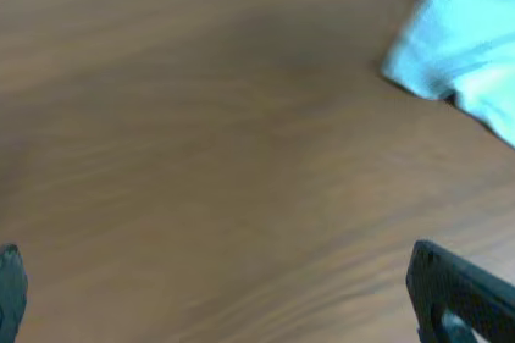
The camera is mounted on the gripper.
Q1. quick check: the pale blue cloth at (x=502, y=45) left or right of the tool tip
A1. My answer: right.

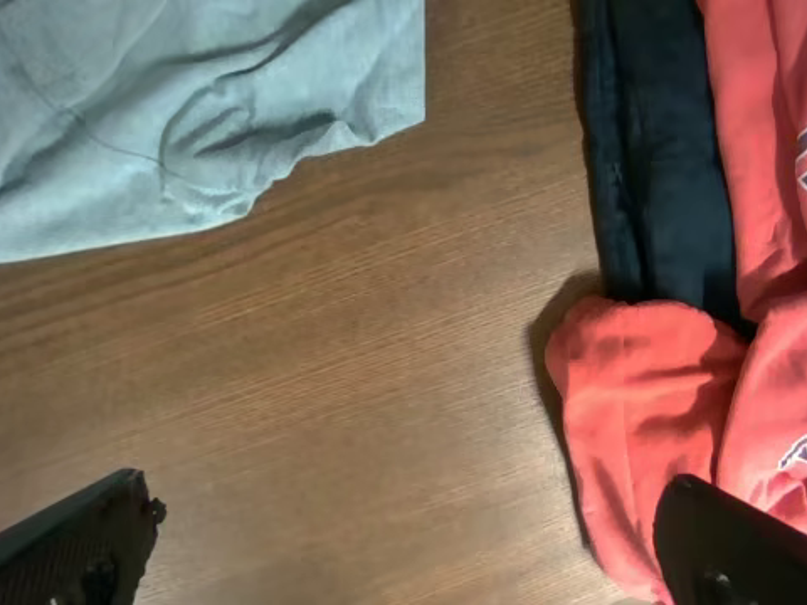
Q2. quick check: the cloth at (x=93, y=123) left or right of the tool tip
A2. My answer: left.

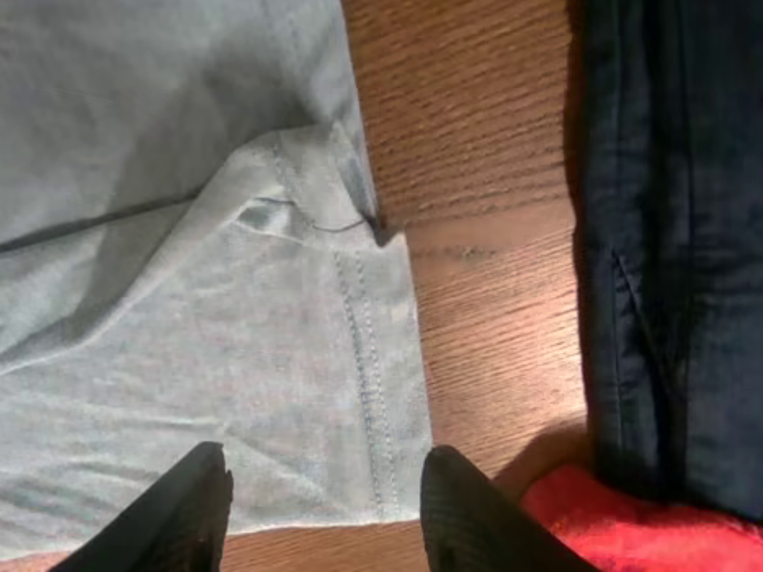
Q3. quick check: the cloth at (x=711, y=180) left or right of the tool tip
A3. My answer: right.

